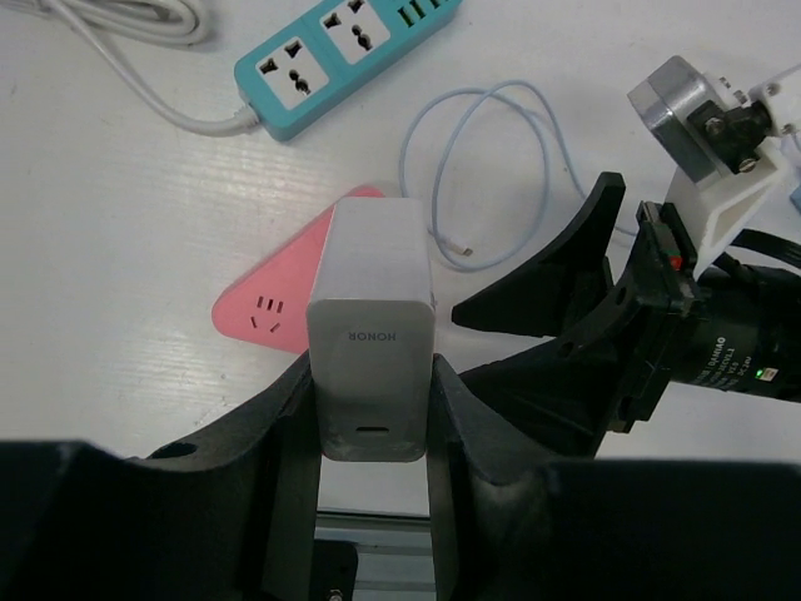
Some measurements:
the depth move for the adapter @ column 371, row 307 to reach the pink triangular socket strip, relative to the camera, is farther
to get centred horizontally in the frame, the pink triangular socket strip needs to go right.
